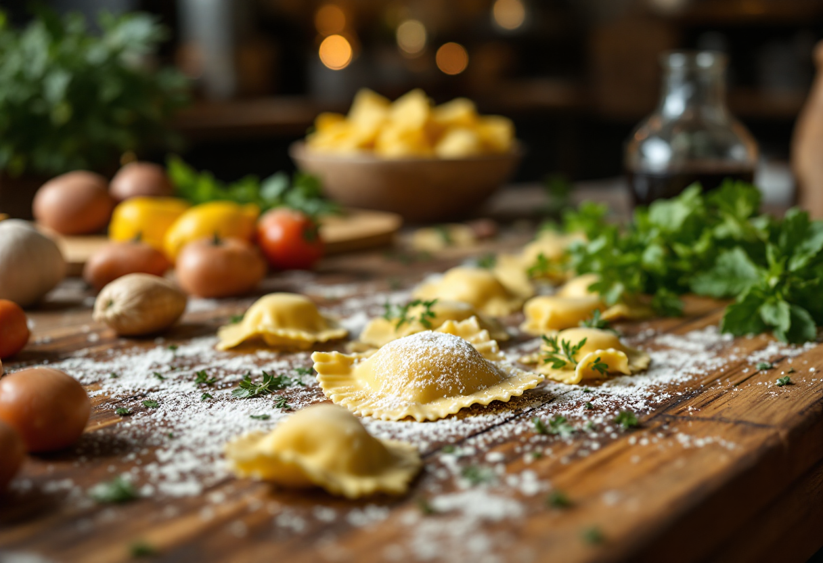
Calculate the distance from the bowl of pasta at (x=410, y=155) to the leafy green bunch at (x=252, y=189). 13.8cm
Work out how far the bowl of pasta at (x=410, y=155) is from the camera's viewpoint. 103.4cm
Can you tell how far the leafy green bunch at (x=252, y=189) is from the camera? 99.2cm
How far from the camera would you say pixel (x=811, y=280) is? 74.8cm
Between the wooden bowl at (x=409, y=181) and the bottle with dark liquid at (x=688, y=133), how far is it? 24.2cm
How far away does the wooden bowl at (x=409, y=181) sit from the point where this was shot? 104.3cm
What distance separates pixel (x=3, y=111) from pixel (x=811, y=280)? 62.7cm
